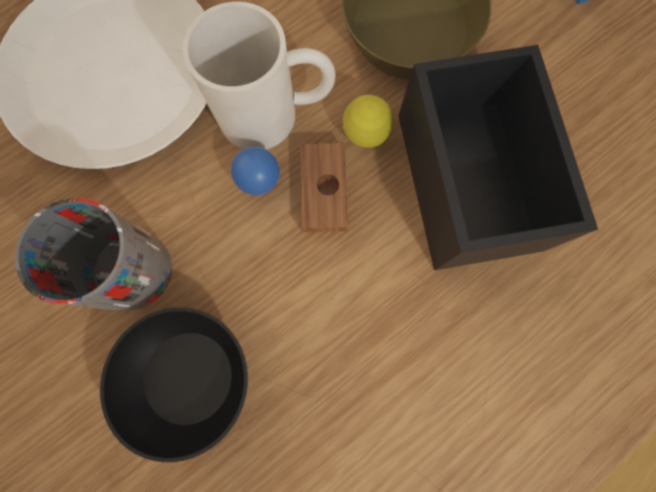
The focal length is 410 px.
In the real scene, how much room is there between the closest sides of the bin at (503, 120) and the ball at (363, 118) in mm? 11
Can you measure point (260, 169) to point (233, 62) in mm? 100
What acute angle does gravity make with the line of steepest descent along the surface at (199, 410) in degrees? 90
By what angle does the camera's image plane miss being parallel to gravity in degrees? 78
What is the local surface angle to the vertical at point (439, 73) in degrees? 1
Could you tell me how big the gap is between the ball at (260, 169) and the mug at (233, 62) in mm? 8
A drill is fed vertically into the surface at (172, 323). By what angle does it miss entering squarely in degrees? 57
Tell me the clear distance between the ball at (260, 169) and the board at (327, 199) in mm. 17
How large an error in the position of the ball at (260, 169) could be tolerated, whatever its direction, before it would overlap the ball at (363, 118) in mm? 62
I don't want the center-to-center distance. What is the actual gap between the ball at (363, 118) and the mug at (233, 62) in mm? 19
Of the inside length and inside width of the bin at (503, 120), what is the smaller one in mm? 79
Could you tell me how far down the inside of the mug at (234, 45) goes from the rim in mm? 85
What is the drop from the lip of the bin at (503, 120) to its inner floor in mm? 65
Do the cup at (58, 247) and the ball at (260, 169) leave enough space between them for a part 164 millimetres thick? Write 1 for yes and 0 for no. 0
